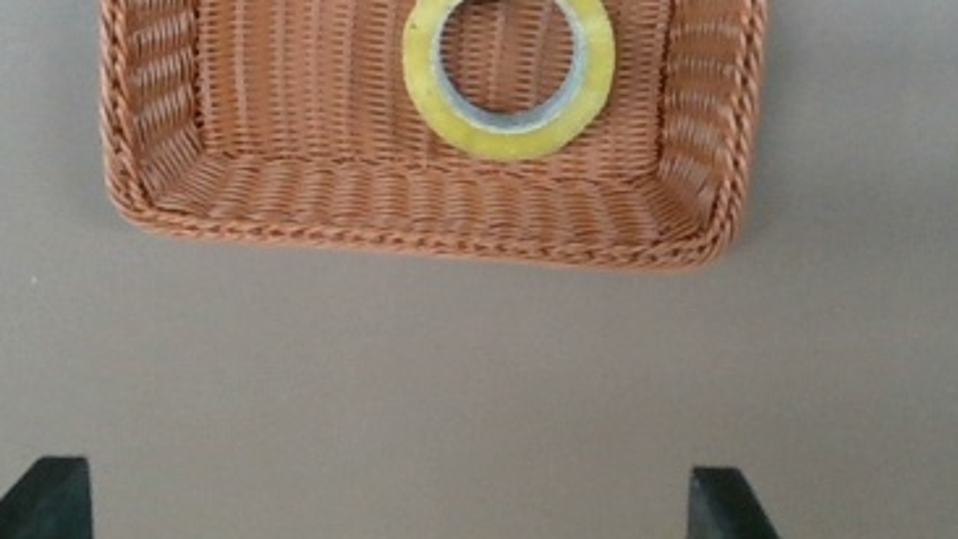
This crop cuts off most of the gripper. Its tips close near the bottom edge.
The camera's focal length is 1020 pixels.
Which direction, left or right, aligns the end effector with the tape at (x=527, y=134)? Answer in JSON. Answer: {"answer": "right"}
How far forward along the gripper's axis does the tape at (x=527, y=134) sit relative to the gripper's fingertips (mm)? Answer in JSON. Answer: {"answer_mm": 391}
